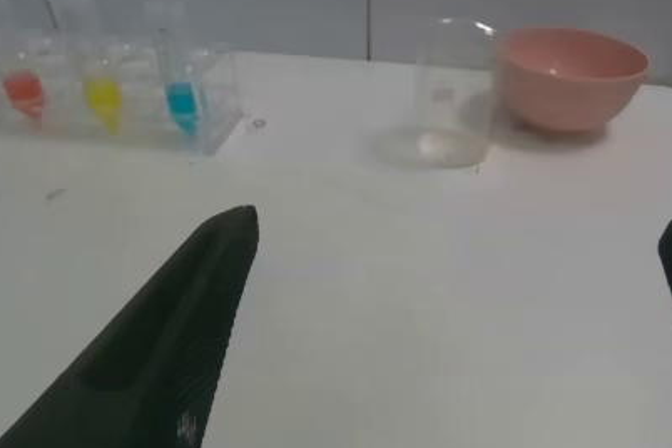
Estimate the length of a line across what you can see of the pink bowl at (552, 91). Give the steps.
Physical size ≈ 13.0 cm
Edge pixels: (497, 80), (644, 80)
Size in pixels = 644 - 497 = 147 px
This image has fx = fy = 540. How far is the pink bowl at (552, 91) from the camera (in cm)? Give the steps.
Depth = focal length * physical size / size in pixels = 540 * 13.0 / 147 = 47.8 cm
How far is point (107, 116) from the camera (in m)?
0.475
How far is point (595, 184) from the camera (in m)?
0.471
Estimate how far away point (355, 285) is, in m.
0.361
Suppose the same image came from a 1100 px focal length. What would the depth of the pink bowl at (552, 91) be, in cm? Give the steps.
Depth = focal length * physical size / size in pixels = 1100 * 13.0 / 147 = 97.3 cm
